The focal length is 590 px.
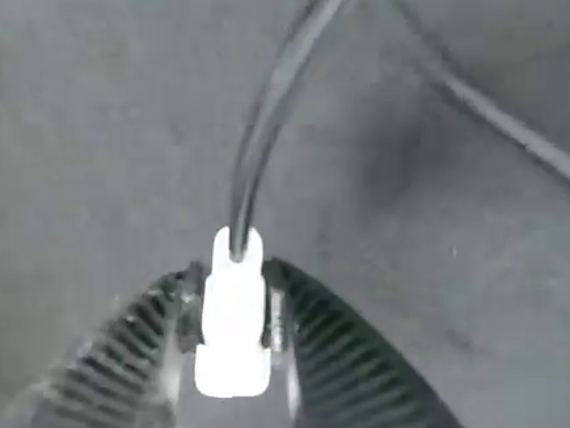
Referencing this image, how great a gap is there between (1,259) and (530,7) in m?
0.174

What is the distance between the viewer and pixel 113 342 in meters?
0.103

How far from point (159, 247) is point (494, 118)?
107mm

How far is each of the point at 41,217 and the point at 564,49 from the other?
15.6 cm

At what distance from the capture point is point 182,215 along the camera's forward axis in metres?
0.183

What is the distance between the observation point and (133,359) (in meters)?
0.100

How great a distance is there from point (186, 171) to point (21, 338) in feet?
0.332

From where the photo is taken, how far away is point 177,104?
0.527 ft

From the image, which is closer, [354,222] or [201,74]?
[201,74]

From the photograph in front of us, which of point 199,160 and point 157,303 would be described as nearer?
point 157,303

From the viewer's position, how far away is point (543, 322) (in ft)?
0.666

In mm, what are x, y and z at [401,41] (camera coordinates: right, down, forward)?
(29, -43, 148)

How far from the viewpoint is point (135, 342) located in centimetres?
10.4

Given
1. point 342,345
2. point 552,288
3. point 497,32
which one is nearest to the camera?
point 342,345

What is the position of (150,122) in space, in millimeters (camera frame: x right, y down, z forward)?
(-38, -25, 164)

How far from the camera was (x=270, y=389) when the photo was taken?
23.0cm

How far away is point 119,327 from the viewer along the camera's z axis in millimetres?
107
